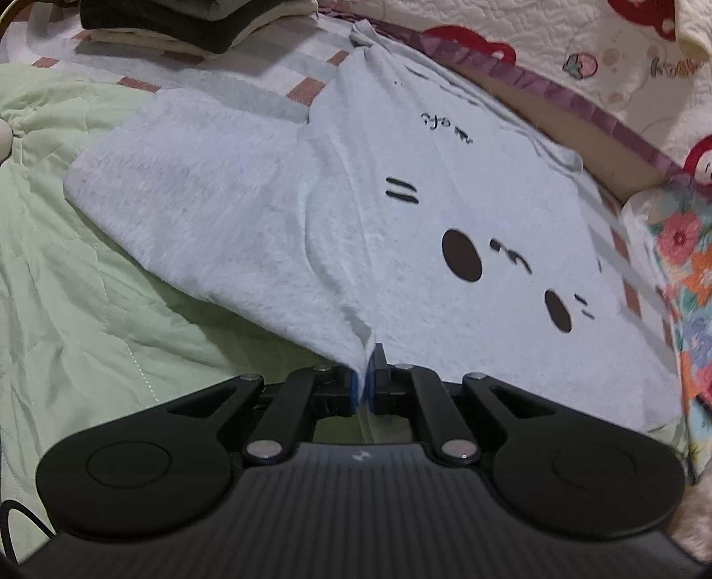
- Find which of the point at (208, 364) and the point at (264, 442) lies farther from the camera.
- the point at (208, 364)
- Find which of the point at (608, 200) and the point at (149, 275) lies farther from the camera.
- the point at (608, 200)
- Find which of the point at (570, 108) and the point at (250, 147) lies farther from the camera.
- the point at (570, 108)
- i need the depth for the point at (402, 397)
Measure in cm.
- 9.8 centimetres
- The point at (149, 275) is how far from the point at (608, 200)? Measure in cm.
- 85.7 centimetres
